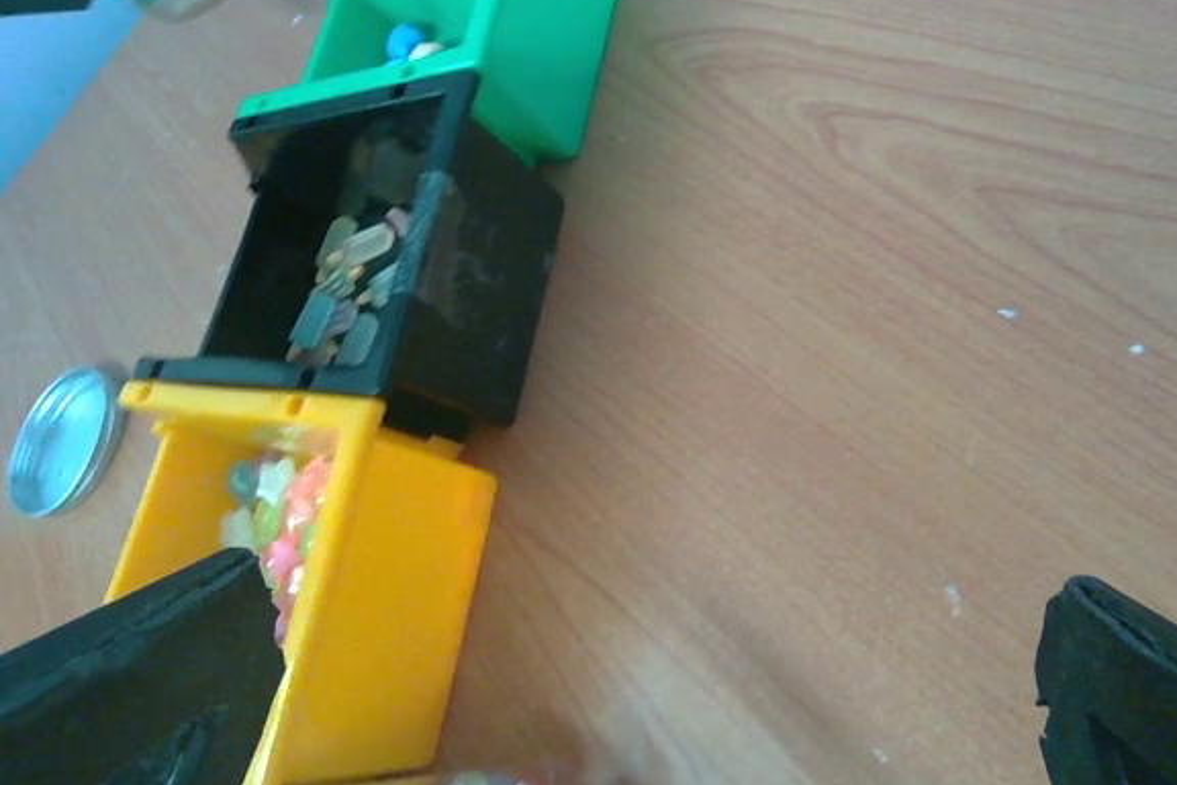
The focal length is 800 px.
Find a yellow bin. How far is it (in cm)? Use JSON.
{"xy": [374, 636], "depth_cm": 25.0}
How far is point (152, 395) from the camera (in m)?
0.299
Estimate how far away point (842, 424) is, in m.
0.253
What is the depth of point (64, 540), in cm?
43.2
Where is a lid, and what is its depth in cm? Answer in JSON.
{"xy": [70, 432], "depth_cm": 46.5}
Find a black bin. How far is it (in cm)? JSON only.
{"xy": [405, 146], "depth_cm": 32.8}
